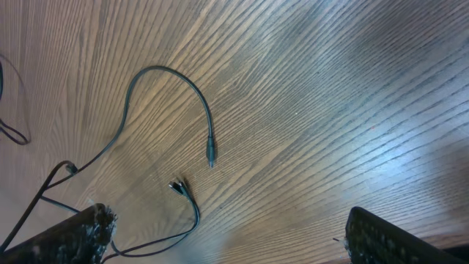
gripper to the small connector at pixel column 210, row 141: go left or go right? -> Left, as far as I can tell.
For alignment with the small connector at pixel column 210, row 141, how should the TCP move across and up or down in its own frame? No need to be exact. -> The gripper should go 3 cm to the left and 7 cm down.
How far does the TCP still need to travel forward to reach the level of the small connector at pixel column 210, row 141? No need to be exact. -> Approximately 21 cm.
